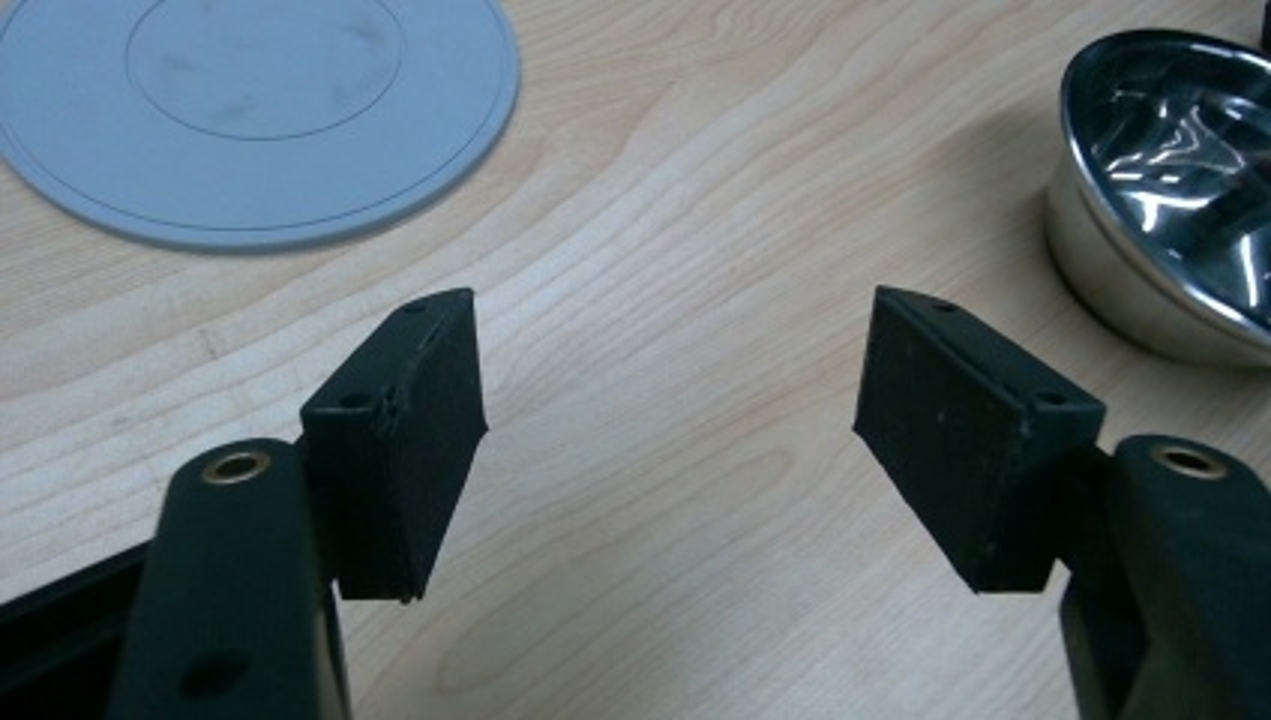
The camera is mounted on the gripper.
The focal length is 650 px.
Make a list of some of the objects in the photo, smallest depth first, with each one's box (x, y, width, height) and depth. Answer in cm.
blue round placemat: [0, 0, 519, 252], 19.6 cm
metal bowl: [1046, 30, 225, 336], 24.8 cm

